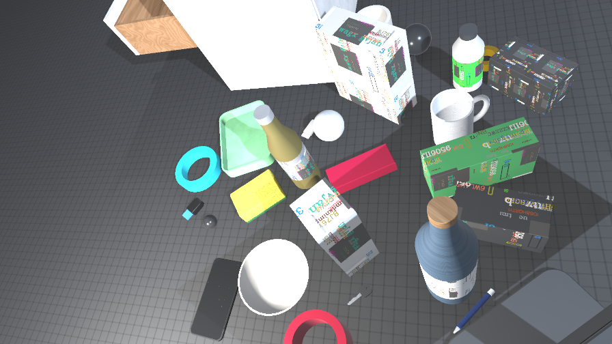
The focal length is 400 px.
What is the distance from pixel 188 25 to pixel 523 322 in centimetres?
83.3

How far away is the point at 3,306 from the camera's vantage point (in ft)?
3.12

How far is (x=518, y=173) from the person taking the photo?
0.69 meters

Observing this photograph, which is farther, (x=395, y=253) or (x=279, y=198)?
(x=279, y=198)

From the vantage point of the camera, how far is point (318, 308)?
2.310 ft

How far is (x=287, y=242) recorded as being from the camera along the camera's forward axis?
29.08 inches

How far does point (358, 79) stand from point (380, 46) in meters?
0.12

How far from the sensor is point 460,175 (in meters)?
0.66

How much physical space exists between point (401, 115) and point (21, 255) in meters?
0.99

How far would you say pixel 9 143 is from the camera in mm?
1274

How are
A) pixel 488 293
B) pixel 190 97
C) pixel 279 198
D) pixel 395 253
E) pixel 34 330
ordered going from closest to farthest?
pixel 488 293 < pixel 395 253 < pixel 279 198 < pixel 34 330 < pixel 190 97

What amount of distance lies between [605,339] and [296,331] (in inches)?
19.88

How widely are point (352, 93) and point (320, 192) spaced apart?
0.35 meters

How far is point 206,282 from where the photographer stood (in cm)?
79.4

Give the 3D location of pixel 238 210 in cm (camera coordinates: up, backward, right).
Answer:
(-7.9, -81.4, -13.7)

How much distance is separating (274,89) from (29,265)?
29.44 inches

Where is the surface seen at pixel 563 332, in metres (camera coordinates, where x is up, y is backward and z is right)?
(-0.228, -0.565, 0.364)

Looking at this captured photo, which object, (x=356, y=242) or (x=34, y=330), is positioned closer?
(x=356, y=242)

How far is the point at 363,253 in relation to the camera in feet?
2.21

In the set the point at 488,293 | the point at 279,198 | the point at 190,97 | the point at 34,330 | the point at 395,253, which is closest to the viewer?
the point at 488,293

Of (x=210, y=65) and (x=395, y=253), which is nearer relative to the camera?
(x=395, y=253)

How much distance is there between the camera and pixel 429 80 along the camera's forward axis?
2.807 ft

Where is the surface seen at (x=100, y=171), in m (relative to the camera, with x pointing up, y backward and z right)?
(0.001, -1.066, -0.549)
